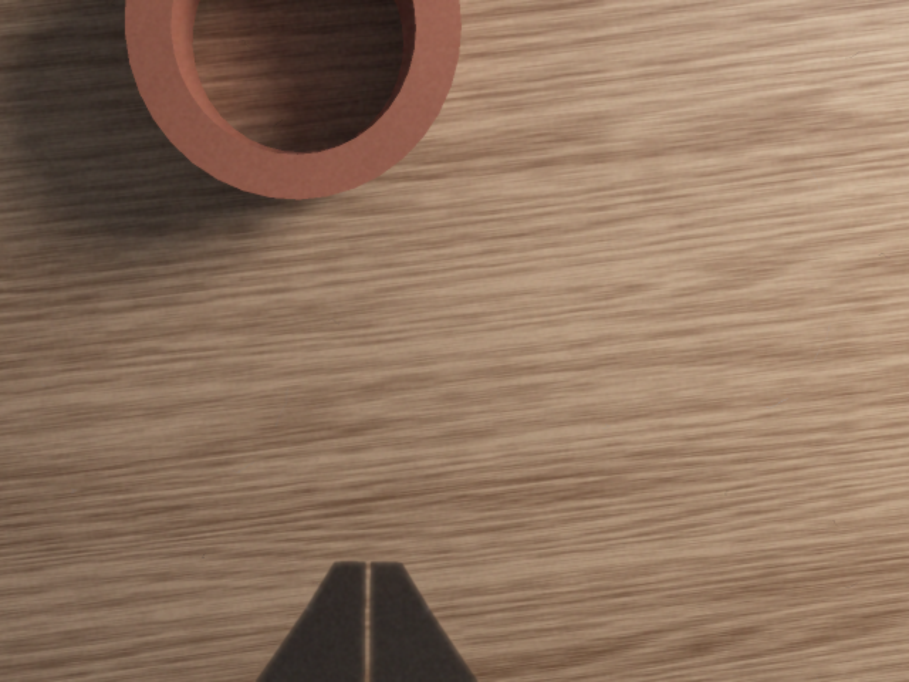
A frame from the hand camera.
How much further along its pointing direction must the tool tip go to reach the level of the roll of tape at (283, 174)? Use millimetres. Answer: around 182 millimetres
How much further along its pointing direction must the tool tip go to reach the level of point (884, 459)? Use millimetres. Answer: around 240 millimetres
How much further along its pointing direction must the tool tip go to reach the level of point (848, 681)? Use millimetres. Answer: around 239 millimetres
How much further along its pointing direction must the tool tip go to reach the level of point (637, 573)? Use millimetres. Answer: around 235 millimetres
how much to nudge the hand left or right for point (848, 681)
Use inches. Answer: right by 8.1 inches
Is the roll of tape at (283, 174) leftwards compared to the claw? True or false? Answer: true
